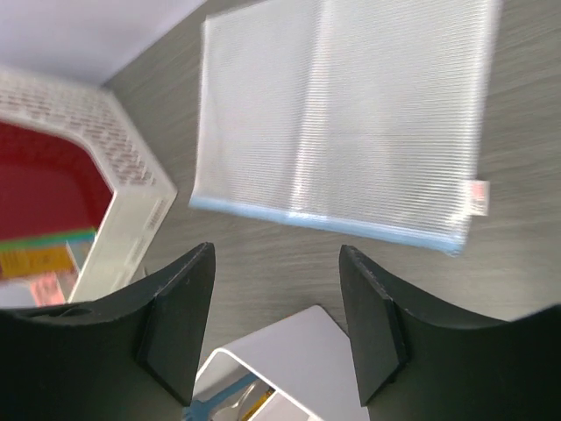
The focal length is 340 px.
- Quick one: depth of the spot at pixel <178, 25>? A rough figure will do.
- roughly 18 inches
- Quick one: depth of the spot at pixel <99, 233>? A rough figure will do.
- roughly 18 inches
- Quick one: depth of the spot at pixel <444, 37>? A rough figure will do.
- roughly 11 inches
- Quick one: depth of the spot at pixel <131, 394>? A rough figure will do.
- roughly 3 inches
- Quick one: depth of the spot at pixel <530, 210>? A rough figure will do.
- roughly 9 inches
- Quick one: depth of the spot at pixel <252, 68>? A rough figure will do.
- roughly 15 inches
